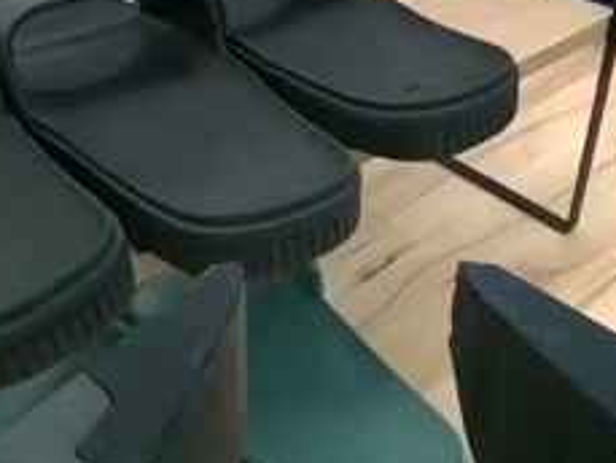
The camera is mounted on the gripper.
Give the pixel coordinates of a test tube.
I can't see the test tube here.
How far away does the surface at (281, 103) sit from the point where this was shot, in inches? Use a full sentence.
The surface at (281, 103) has a depth from the camera of 13.0 inches.
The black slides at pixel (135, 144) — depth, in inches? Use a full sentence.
Along the camera's viewing axis, the black slides at pixel (135, 144) is 12.2 inches out.
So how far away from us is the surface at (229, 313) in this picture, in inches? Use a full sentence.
Along the camera's viewing axis, the surface at (229, 313) is 3.5 inches out.
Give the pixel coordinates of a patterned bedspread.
This photo doesn't show any patterned bedspread.
